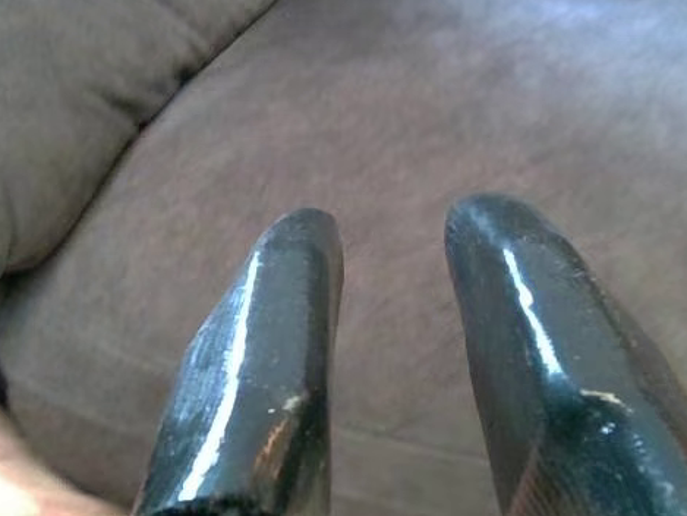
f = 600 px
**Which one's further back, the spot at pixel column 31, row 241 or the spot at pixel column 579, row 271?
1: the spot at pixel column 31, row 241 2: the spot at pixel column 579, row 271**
1

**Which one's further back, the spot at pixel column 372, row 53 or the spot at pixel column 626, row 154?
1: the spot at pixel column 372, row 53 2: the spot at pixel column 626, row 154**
1

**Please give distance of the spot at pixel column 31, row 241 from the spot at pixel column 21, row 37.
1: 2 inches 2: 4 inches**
2

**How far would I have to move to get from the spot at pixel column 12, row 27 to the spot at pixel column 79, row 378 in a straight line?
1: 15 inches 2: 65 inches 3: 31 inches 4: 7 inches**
4

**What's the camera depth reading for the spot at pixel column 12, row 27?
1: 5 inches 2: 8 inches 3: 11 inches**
3

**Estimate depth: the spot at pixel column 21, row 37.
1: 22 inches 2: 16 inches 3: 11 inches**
3

